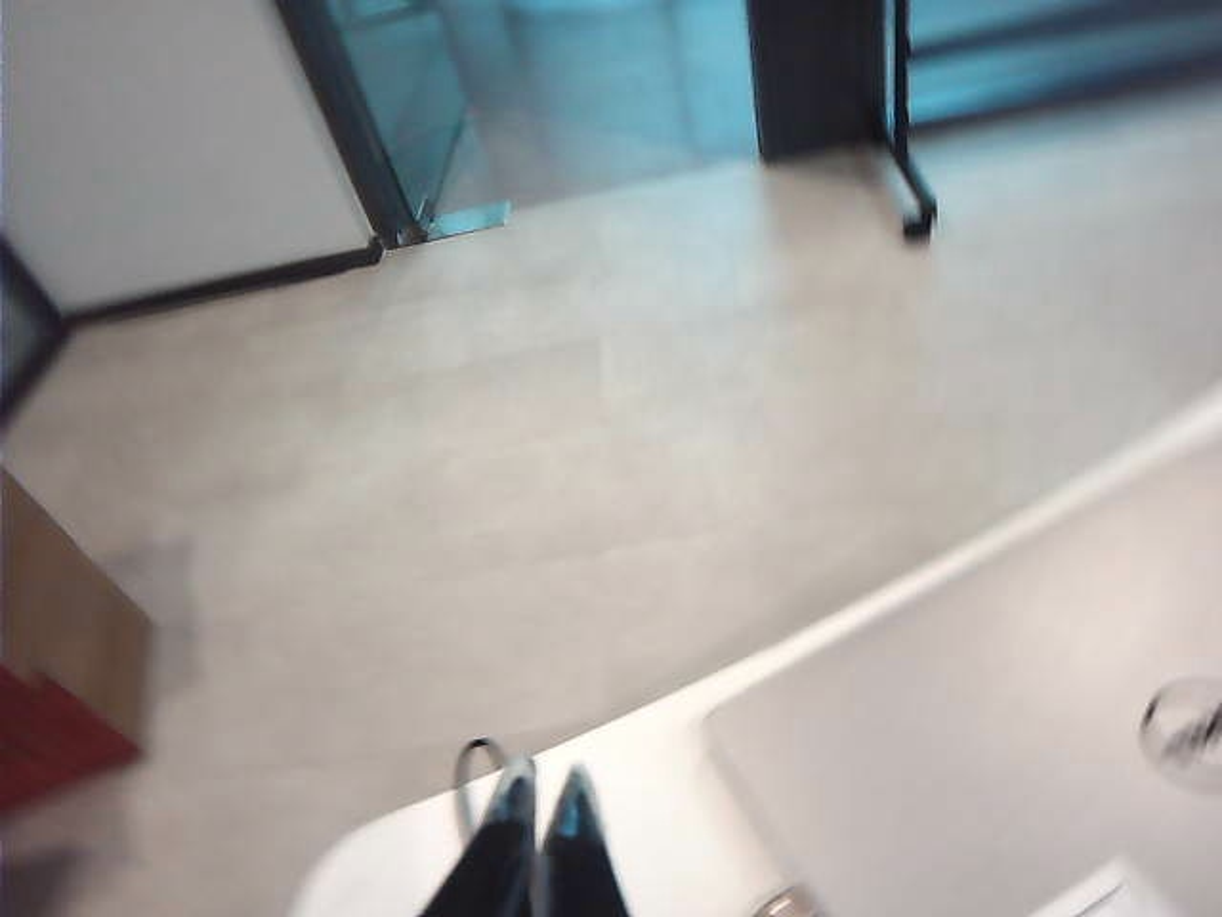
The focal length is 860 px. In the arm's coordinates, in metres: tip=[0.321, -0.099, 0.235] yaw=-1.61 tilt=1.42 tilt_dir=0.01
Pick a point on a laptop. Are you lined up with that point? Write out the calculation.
Laptop: pixel (1012, 736)
Going straight down, the gripper lands: below the image
Offset right in the image ~ 0.101 m
Offset up in the image ~ 0.157 m
Image right, in the arm's axes = (cos(yaw), sin(yaw)) = (cos(-1.61), sin(-1.61)) = (-0.039, -0.999)
Image up, in the arm's axes = (-sin(yaw), cos(yaw)) = (0.999, -0.039)
Move = offset right * image right + offset up * image up = 0.101 * (-0.039, -0.999) + 0.157 * (0.999, -0.039) = (0.153, -0.107) m
Target = tip + move = (0.321, -0.099) + (0.153, -0.107) = (0.474, -0.206) m
Distance to move = sqrt(0.153**2 + (-0.107)**2) = 0.187 m
Lined up (within 0.02 m)? 0.187 >= 0.02, so no
